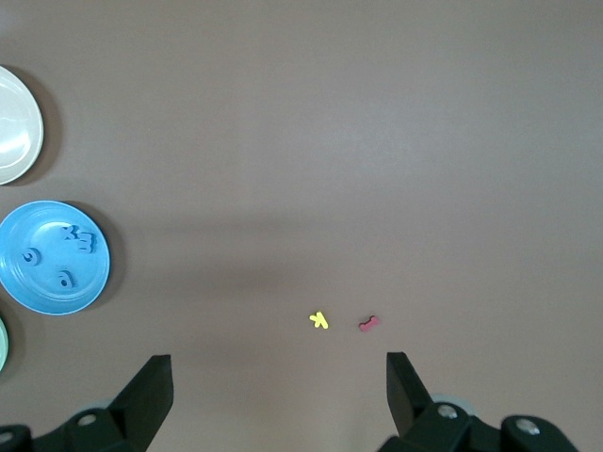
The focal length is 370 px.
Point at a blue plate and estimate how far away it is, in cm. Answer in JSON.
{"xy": [55, 263], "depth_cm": 63.1}
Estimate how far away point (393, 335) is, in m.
0.642
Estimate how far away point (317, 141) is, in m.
0.600
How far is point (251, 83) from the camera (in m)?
0.589
